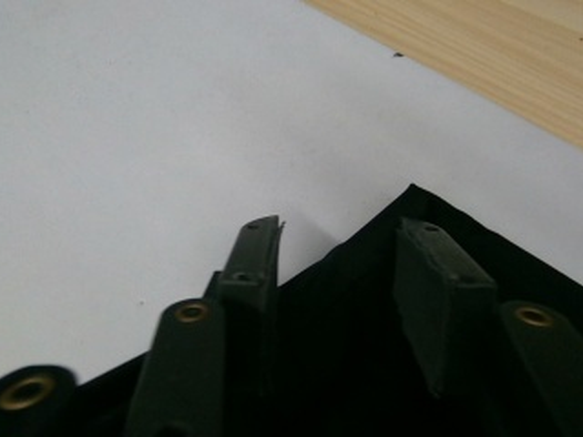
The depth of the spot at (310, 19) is 17 cm.
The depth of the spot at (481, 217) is 12 cm.
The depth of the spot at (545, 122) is 15 cm.
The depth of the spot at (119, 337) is 12 cm.
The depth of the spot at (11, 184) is 15 cm.
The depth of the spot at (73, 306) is 12 cm.
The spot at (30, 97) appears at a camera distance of 17 cm.
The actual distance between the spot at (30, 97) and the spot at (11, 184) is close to 4 cm.
